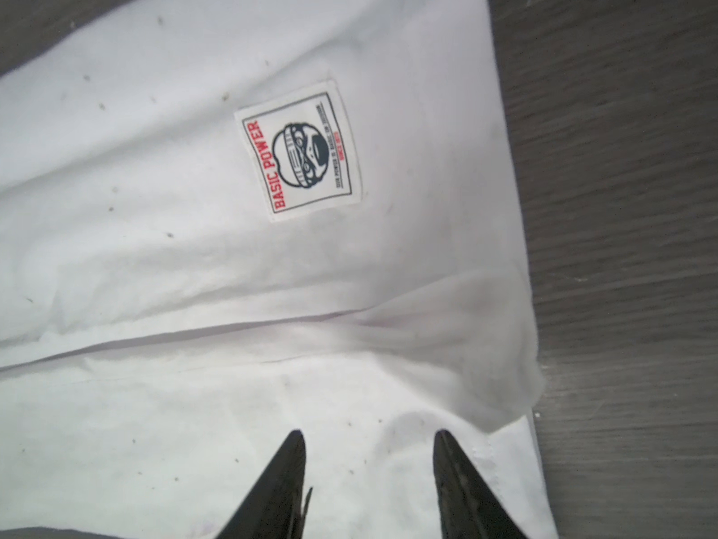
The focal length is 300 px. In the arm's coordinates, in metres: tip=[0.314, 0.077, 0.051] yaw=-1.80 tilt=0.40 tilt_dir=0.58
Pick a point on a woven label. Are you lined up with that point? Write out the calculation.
Woven label: pixel (302, 149)
Where the gripper would land: (394, 386)
Error right in the picture ≈ -0.037 m
Error up in the picture ≈ 0.089 m
Picture right, in the arm's axes = (cos(yaw), sin(yaw)) = (cos(-1.80), sin(-1.80)) = (-0.227, -0.974)
Picture up, in the arm's axes = (-sin(yaw), cos(yaw)) = (0.974, -0.227)
Move = error right × picture right + error up × picture up = -0.037 × (-0.227, -0.974) + 0.089 × (0.974, -0.227) = (0.095, 0.016) m
Goal = tip + move = (0.314, 0.077) + (0.095, 0.016) = (0.409, 0.093) m
Length of the move = √(0.095² + 0.016²) = 0.096 m
Lined up (within 0.02 m)? 0.096 ≥ 0.02, so no
